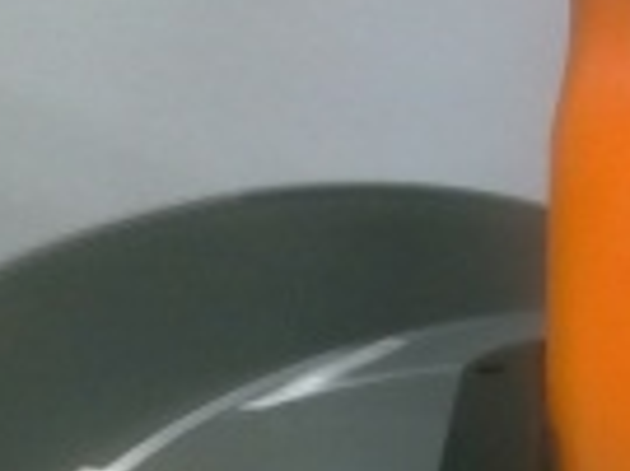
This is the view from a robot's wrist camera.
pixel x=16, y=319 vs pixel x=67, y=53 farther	pixel x=67, y=53
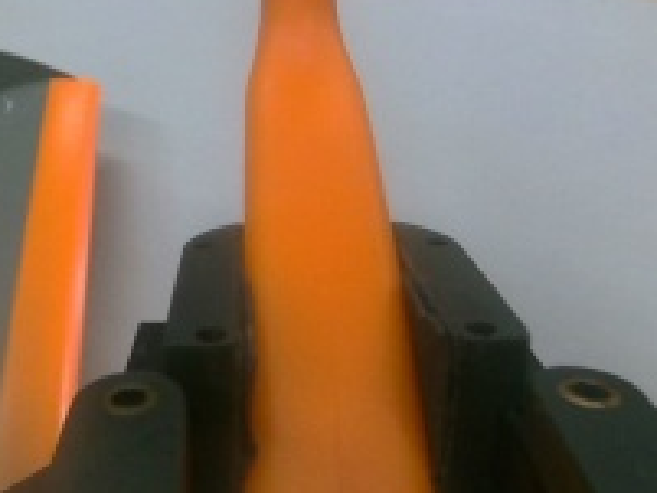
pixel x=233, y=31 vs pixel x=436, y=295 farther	pixel x=233, y=31
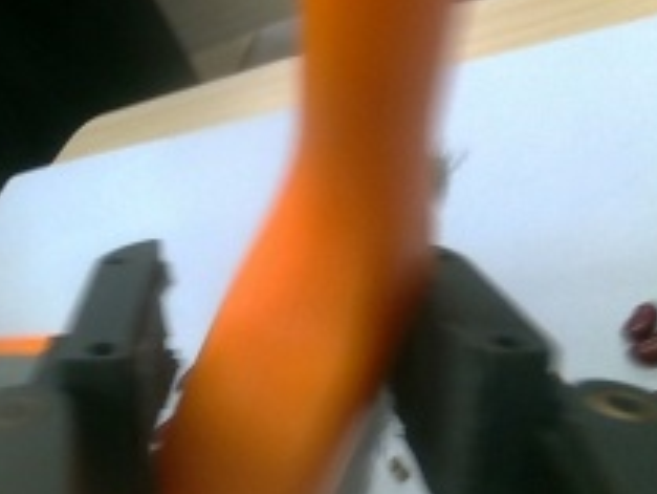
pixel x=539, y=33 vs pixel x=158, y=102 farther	pixel x=158, y=102
